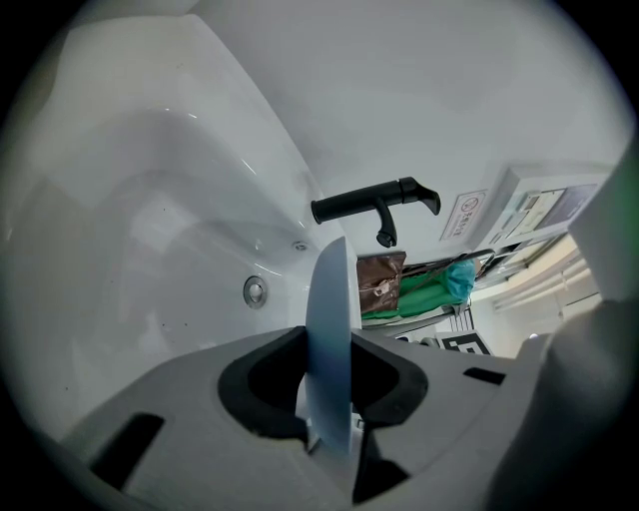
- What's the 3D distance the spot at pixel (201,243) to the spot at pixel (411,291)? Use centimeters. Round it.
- 87 cm or so.
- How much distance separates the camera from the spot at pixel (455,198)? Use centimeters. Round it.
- Roughly 34 cm.
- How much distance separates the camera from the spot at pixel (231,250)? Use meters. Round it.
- Looks like 0.22 m.
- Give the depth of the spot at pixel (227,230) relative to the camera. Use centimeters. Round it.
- I'd say 20 cm.
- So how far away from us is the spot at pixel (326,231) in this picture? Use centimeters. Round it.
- Roughly 32 cm.
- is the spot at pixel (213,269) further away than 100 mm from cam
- yep
